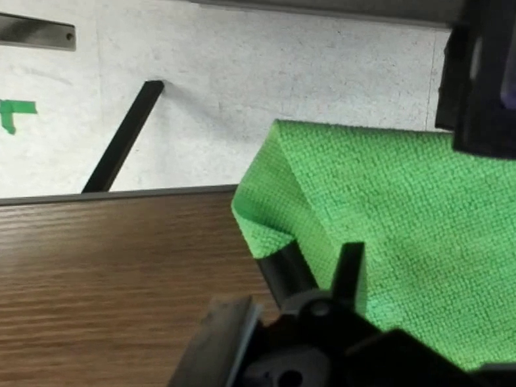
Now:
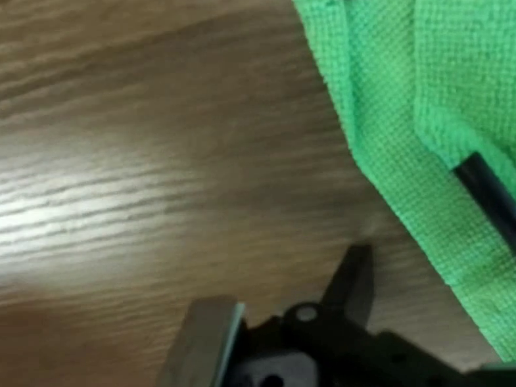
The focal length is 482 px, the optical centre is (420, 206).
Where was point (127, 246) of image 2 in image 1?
out of view
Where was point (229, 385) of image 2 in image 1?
on the gripper
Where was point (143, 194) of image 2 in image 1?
out of view
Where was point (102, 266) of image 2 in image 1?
out of view
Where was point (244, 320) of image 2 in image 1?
on the gripper
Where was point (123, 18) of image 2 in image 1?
out of view
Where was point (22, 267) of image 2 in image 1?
out of view
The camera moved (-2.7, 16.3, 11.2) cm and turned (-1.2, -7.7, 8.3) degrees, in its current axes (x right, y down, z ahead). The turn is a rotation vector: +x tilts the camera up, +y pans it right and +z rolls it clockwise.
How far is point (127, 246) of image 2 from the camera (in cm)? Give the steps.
In image 1: out of view, so can't triangulate
Estimated depth ~ 16.4 cm
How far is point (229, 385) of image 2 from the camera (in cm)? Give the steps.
In image 1: it moves with the camera, so can't triangulate
Estimated depth ~ 8.8 cm
